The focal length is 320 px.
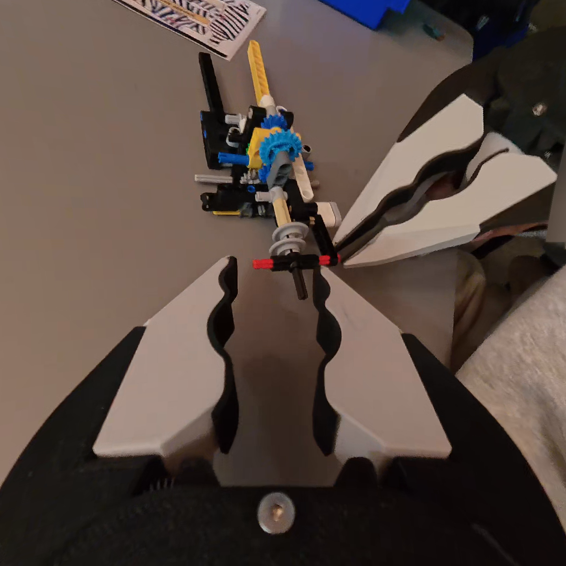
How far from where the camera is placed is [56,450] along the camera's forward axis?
0.06 metres

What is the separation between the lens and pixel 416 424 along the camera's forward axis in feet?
0.22

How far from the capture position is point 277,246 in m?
0.15

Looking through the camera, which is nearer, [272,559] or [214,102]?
[272,559]

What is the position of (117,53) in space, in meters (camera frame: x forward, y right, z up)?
(0.239, -0.121, 0.166)

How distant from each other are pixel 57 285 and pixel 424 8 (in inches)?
23.65

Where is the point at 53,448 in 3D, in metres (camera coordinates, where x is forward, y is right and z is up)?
(0.061, -0.045, -0.033)

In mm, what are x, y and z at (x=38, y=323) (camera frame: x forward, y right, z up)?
(142, -111, -19)

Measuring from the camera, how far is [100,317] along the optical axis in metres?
0.15

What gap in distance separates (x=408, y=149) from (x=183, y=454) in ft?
0.55

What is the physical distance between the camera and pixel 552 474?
0.14m

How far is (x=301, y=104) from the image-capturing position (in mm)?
280

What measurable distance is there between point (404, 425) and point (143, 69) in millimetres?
284

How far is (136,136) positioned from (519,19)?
7.742 ft

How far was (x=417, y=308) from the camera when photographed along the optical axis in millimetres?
215

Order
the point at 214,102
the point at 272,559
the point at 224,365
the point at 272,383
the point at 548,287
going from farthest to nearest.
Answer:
the point at 214,102
the point at 548,287
the point at 272,383
the point at 224,365
the point at 272,559

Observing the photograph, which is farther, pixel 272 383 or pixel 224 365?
pixel 272 383

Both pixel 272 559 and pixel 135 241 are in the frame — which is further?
pixel 135 241

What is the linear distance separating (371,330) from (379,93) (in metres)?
0.32

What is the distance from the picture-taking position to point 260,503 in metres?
0.05

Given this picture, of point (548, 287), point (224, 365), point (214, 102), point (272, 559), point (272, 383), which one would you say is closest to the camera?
point (272, 559)

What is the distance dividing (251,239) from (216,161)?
0.188 feet

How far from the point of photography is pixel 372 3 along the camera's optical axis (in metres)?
0.37
